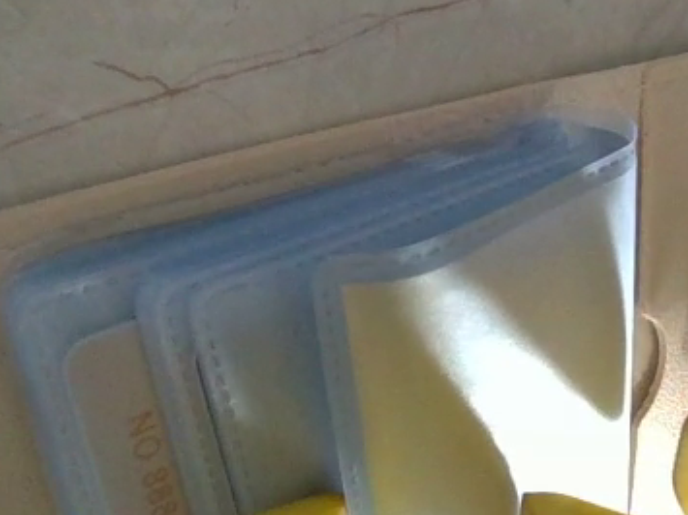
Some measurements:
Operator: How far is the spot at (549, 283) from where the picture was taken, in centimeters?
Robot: 9.8 cm
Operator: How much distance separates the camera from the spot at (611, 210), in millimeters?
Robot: 102 mm
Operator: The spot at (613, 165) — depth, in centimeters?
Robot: 10.0 cm
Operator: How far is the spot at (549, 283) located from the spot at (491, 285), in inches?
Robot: 0.5 in
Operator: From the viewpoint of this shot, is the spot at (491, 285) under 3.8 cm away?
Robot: nope
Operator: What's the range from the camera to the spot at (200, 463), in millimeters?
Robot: 86 mm
